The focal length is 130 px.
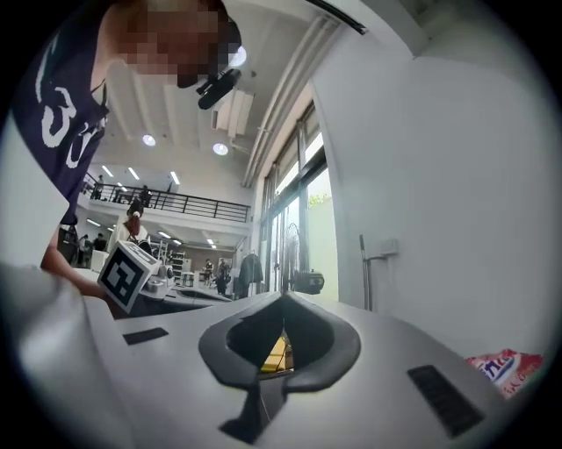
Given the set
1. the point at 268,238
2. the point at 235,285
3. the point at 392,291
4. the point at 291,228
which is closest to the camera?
the point at 392,291

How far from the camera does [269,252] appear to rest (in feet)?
11.64

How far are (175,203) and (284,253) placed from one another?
4901mm

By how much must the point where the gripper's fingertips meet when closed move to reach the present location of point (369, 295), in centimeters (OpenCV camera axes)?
(47.7, 32.6, 50.4)

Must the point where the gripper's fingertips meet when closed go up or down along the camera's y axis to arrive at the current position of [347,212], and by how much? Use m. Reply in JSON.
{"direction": "up", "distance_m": 0.157}

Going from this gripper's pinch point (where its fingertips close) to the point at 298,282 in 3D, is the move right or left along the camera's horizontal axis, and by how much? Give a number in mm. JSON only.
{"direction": "right", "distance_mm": 99}

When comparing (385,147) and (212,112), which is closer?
(385,147)

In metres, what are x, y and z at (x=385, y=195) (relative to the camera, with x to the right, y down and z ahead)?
(0.607, -0.183, 0.666)

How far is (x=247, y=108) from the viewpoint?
10.116 ft

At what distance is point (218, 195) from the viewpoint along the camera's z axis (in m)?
5.05

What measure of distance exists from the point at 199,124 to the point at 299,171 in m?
4.50

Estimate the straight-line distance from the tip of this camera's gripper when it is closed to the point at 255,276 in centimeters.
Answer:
362.4

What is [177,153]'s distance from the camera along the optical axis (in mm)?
4360

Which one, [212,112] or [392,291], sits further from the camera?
[212,112]

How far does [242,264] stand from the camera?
11.661ft

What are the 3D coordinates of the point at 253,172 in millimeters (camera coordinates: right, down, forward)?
(-1229, -2181, 5017)

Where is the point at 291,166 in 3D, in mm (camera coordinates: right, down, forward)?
(203, -1548, 3206)

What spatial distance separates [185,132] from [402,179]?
6.71 metres

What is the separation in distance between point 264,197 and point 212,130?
10.816 feet

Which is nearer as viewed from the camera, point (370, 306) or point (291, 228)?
point (370, 306)

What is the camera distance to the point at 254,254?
3.56 meters

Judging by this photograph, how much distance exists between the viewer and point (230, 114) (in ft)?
10.64

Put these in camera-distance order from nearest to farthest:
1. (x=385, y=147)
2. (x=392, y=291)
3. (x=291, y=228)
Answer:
(x=392, y=291) < (x=385, y=147) < (x=291, y=228)

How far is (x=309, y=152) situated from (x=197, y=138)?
4.97 metres

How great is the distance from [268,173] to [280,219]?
273.6cm

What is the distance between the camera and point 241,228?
16.883 ft

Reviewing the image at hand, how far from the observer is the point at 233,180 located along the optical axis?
5.33 metres
